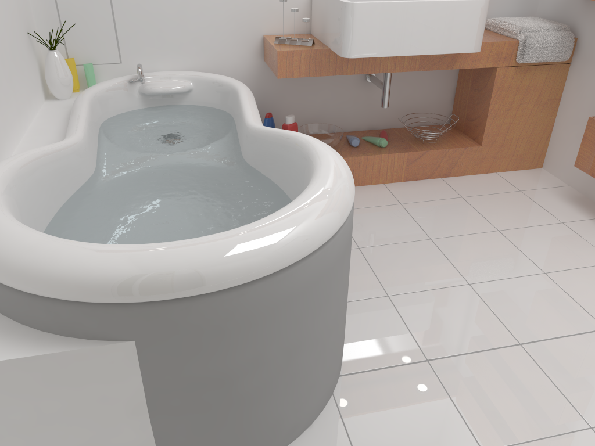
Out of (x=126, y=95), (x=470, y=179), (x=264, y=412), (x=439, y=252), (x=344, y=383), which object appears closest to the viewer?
(x=264, y=412)

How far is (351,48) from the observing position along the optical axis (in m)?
2.14

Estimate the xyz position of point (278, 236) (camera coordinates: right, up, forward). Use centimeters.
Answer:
(-4, -3, 106)

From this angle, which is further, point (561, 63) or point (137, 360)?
point (561, 63)

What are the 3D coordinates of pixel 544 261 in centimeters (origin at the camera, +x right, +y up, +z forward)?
(102, -16, 213)

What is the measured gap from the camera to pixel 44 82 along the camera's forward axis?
2.36 metres

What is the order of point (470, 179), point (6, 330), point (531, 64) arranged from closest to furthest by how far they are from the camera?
point (6, 330), point (531, 64), point (470, 179)

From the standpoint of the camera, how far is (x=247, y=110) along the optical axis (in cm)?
200

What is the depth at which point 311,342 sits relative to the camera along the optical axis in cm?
126

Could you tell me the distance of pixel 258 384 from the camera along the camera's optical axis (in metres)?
1.18

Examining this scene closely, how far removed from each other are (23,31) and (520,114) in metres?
2.39

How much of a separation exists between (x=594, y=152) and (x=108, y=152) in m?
2.10

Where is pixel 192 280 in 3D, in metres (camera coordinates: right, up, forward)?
(-0.20, -0.11, 0.97)

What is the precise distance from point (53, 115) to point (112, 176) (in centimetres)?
61

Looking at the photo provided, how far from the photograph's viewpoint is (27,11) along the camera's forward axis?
2199 millimetres

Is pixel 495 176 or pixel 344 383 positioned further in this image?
pixel 495 176

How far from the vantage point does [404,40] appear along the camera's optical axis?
218 centimetres

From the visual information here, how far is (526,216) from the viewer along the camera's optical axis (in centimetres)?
244

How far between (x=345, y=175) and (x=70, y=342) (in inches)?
29.3

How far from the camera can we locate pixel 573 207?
2.53 meters

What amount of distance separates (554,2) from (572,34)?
0.29m

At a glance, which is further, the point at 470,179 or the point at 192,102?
the point at 470,179

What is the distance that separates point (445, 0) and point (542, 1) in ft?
3.29
